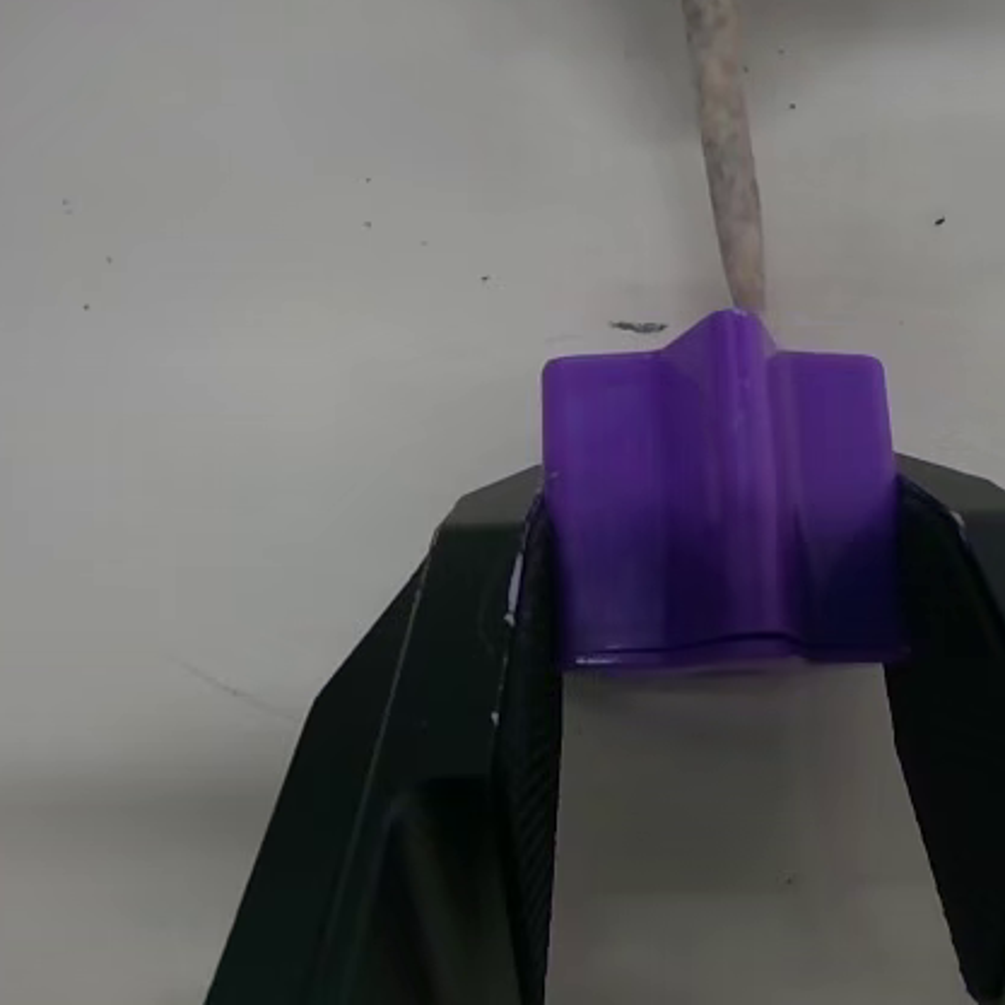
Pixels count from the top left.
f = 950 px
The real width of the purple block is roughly 3.1 cm.
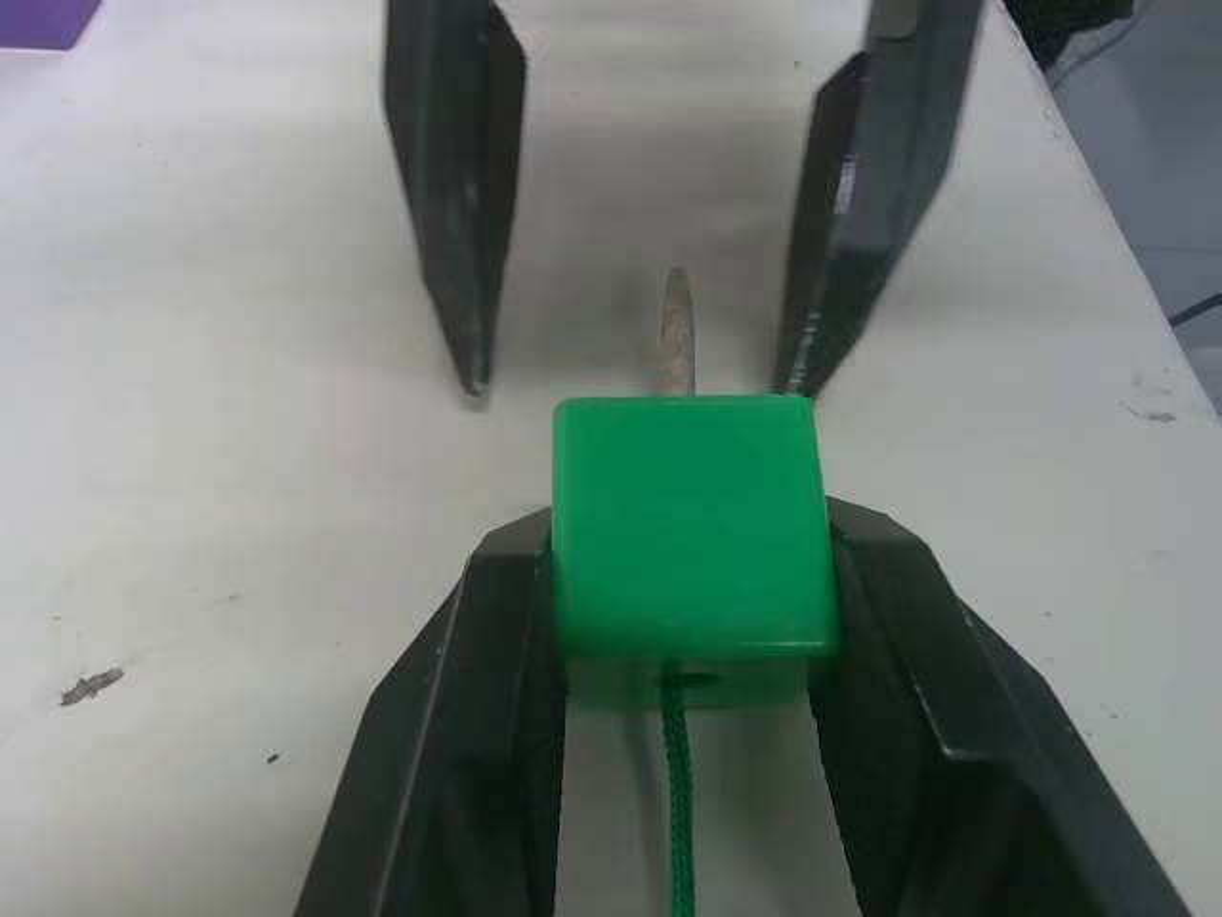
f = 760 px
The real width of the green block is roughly 2.7 cm.
